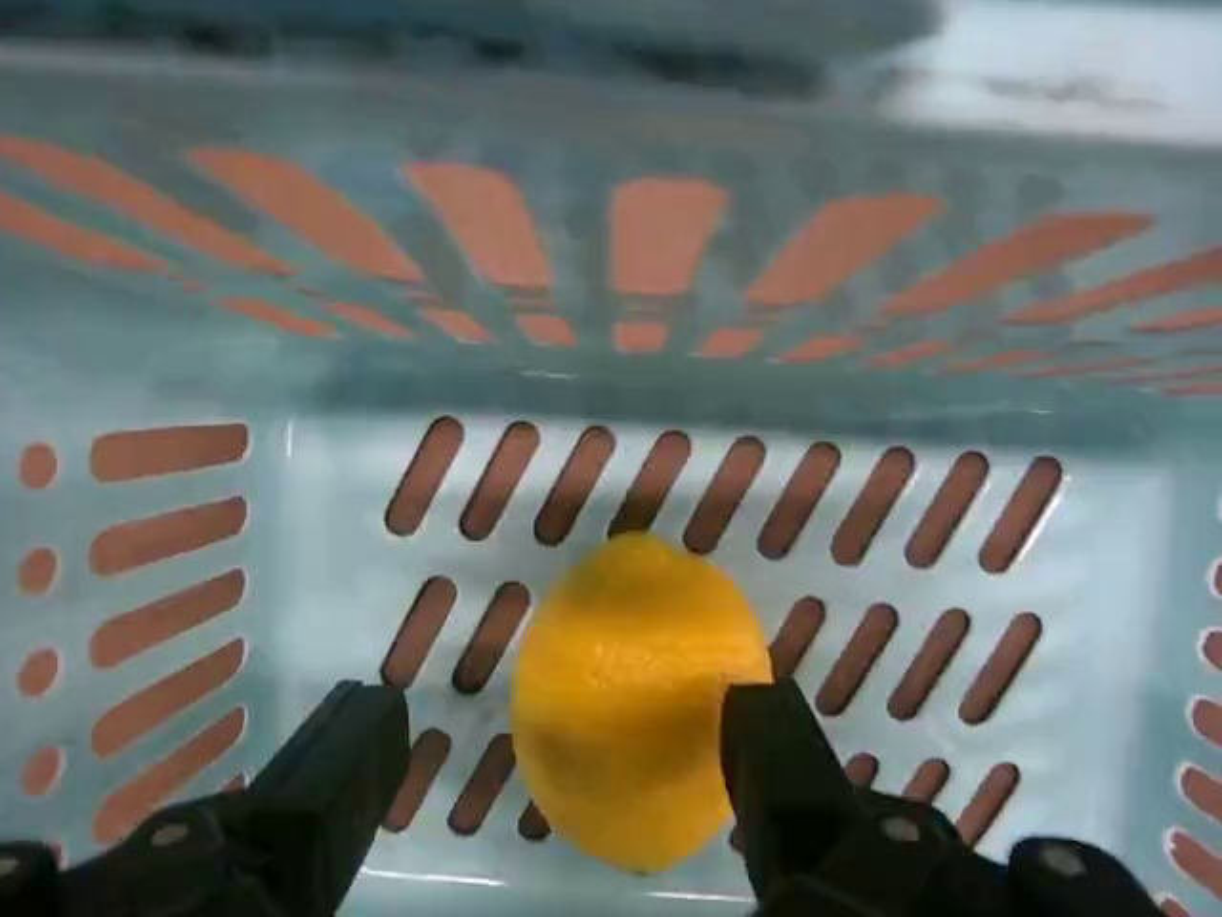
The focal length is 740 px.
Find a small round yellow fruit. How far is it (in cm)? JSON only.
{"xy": [638, 700], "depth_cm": 16.4}
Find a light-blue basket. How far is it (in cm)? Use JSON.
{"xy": [631, 230], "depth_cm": 7.9}
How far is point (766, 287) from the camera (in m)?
0.10
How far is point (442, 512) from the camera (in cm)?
21.5
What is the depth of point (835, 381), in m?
0.21
